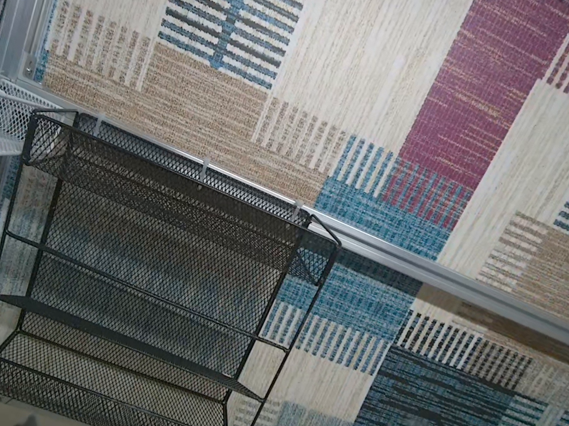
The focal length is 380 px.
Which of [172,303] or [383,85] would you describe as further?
[383,85]

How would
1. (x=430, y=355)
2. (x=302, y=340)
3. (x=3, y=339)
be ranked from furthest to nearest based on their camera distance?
(x=430, y=355)
(x=302, y=340)
(x=3, y=339)

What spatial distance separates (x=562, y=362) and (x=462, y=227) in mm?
313

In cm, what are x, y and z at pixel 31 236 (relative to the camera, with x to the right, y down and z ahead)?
(-35.1, 2.9, 46.7)

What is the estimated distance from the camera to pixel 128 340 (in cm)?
48.9

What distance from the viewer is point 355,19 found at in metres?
0.52

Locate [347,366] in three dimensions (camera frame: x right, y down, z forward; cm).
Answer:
(9.7, 23.5, 62.6)

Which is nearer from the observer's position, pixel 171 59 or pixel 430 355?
pixel 171 59

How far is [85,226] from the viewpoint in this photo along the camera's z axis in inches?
19.01

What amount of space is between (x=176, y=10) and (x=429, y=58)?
13.25 inches

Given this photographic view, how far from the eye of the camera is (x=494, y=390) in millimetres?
700

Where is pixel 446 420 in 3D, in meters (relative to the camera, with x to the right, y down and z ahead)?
(0.273, 0.338, 0.689)

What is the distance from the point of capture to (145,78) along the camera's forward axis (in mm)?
472

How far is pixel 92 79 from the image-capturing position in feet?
1.50

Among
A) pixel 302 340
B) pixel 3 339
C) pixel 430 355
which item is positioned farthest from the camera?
pixel 430 355

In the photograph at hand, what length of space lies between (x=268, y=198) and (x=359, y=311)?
0.24 metres

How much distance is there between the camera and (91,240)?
488 millimetres

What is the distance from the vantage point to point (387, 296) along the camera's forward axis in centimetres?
62.0

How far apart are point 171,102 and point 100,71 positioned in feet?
0.31

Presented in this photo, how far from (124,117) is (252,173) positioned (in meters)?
0.18

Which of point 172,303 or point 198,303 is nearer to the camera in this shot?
point 172,303

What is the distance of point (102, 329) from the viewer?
0.48 m

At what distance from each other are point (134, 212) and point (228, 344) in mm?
225
